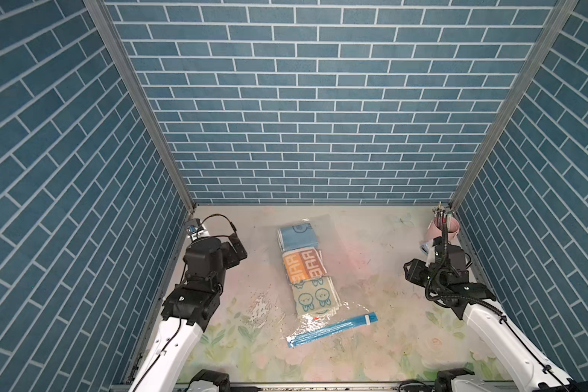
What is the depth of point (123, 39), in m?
0.770
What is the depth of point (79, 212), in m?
0.670
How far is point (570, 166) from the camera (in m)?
0.712
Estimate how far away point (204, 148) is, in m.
1.048
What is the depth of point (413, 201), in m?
1.274
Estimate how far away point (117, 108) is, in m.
0.808
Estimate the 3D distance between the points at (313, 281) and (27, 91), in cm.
83.3
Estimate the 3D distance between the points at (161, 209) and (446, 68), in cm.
108.2
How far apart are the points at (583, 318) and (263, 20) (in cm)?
111.7
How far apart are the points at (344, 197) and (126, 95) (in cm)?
85.9
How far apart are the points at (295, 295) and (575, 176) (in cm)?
83.4
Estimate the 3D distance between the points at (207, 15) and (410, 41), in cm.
56.0
